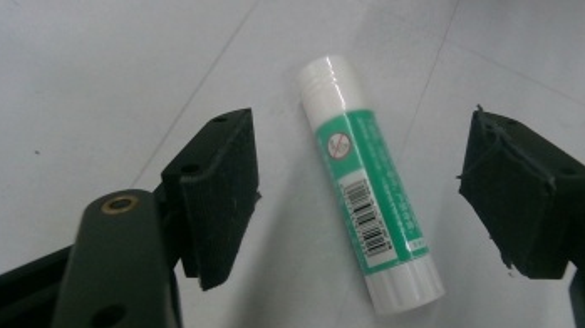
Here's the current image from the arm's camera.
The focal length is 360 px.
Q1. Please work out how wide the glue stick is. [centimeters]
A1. approximately 2.2 cm

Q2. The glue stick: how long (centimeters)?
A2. approximately 9.6 cm

